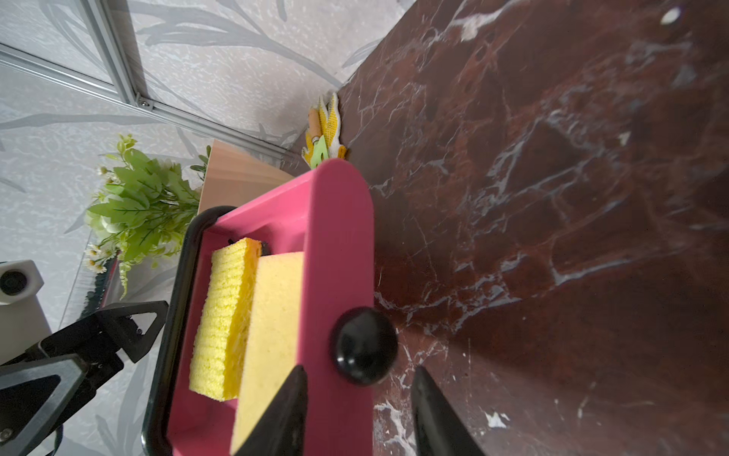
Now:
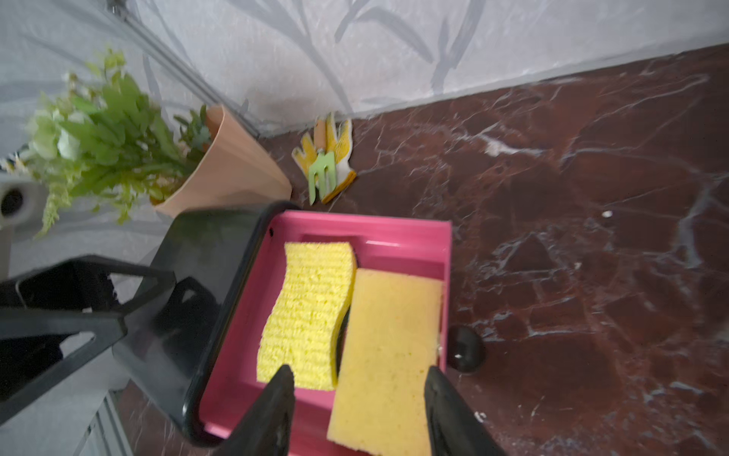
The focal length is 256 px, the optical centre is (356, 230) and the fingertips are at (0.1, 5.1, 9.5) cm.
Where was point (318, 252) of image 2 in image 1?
[229, 254]
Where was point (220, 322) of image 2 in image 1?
[165, 342]
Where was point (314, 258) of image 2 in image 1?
[226, 261]
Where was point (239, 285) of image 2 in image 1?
[178, 303]
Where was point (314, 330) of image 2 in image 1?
[220, 337]
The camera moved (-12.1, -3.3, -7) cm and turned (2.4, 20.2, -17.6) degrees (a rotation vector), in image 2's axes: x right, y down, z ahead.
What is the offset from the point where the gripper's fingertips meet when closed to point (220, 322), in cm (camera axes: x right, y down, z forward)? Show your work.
Match in image 1: (165, 342)
Lens distortion: small
Corrected for the turn = (165, 342) rotated by (-2.4, -20.2, 17.6) degrees = (-93, 300)
Parallax in x = -93 − 220 = -313 px
Pixels from centre = -93 − 356 = -449 px
Depth = (focal length × move right − pixels from centre × move ahead) ÷ parallax = (256 × (-12.1) − (-449) × (-7)) ÷ (-313) = (-3097.6 − 3143) ÷ (-313) = -6240.6 ÷ (-313) = 19.9 cm
Right of the camera ≈ -10.6 cm
Down from the camera ≈ 6.7 cm
Offset = (right, down, depth) − fingertips = (-10.6, 6.7, 19.9) − (0.1, 5.1, 9.5) = (-10.7, 1.6, 10.4) cm
Would closing now pinch that exact spot? no
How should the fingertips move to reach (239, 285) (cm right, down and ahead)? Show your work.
Match in image 1: (178, 303)
Lens distortion: small
Corrected for the turn = (178, 303) rotated by (-2.4, -20.2, 17.6) degrees = (-39, 248)
Parallax in x = -39 − 239 = -278 px
Pixels from centre = -39 − 356 = -395 px
Depth = (focal length × move right − pixels from centre × move ahead) ÷ parallax = (256 × (-12.1) − (-395) × (-7)) ÷ (-278) = (-3097.6 − 2765) ÷ (-278) = -5862.6 ÷ (-278) = 21.1 cm
Right of the camera ≈ -9.6 cm
Down from the camera ≈ 4.3 cm
Offset = (right, down, depth) − fingertips = (-9.6, 4.3, 21.1) − (0.1, 5.1, 9.5) = (-9.7, -0.8, 11.6) cm
Would closing now pinch that exact spot? no
